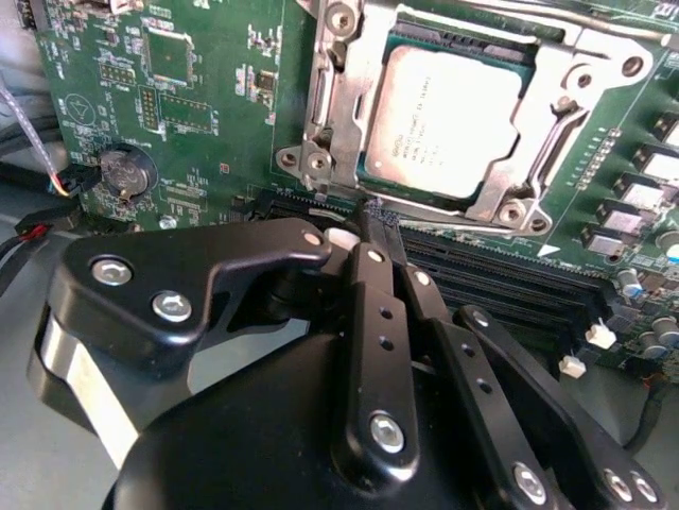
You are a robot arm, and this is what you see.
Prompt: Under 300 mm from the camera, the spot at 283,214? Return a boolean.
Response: True

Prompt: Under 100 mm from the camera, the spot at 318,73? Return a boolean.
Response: False

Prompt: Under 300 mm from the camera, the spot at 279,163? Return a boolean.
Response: True

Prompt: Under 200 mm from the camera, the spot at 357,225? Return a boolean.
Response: True

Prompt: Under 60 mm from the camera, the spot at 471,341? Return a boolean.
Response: False

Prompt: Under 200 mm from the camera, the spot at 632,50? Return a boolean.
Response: True

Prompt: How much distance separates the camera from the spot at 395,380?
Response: Around 75 mm.

